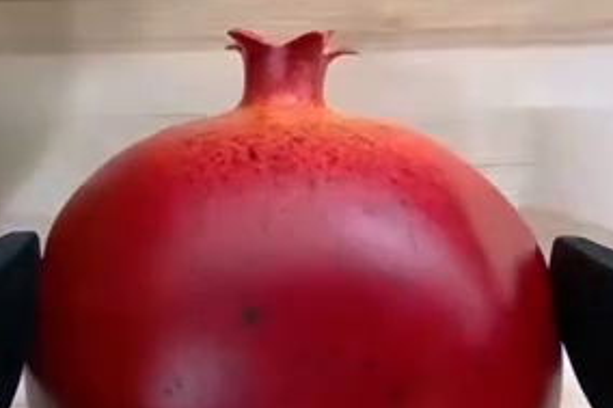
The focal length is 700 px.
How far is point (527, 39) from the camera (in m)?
0.144
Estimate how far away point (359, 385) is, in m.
0.080
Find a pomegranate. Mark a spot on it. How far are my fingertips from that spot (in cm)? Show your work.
Where the fingertips would meet: at (311, 270), depth ≈ 11.0 cm
Pomegranate: at (296, 350), depth ≈ 8.1 cm
Ahead = object depth - fingertip depth = 8.1 - 11.0 = -2.9 cm
Right of the fingertips ≈ -0.4 cm
Down from the fingertips ≈ 0.4 cm
Total distance = sqrt(ahead^2 + right^2 + down^2) = sqrt((-2.9)^2 + (-0.4)^2 + 0.4^2) = 3.0 cm
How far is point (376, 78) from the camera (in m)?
0.145
